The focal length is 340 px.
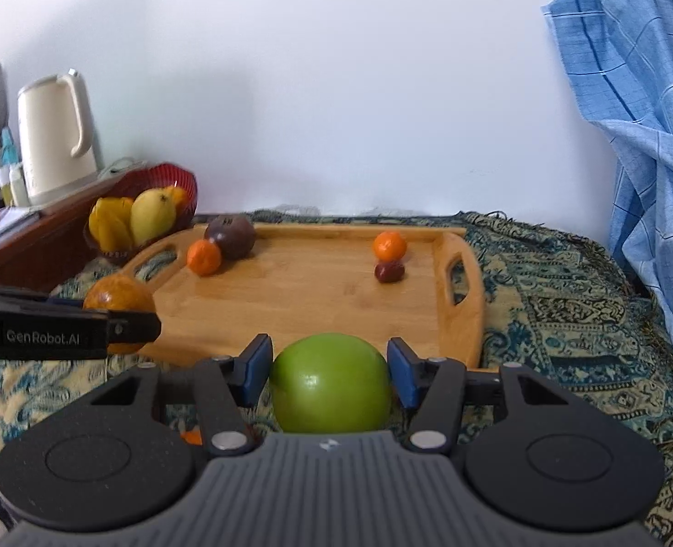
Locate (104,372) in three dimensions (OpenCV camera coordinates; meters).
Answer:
(-0.206, 0.091, 0.244)

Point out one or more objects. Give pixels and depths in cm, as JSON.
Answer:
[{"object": "green apple", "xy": [329, 385], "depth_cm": 11.4}, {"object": "patterned cloth", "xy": [562, 311], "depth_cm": 27.7}]

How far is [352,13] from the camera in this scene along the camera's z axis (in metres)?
0.465

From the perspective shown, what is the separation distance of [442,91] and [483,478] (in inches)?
23.38

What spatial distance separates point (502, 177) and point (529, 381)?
566 millimetres

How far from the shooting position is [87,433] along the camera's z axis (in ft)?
0.161

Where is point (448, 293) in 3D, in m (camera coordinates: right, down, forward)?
(0.101, 0.018, 0.296)

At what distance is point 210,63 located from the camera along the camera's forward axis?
21.97 inches

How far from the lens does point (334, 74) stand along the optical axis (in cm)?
53.0

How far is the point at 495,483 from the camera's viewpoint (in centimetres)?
4.4

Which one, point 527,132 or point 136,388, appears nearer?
point 136,388

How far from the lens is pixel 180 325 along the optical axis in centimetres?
29.2

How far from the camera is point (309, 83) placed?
21.52 inches

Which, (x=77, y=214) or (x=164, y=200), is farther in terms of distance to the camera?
(x=77, y=214)

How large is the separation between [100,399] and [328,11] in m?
0.638

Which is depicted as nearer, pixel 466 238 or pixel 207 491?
pixel 207 491

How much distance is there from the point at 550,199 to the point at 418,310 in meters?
0.447

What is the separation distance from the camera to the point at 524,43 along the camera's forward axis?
418 millimetres
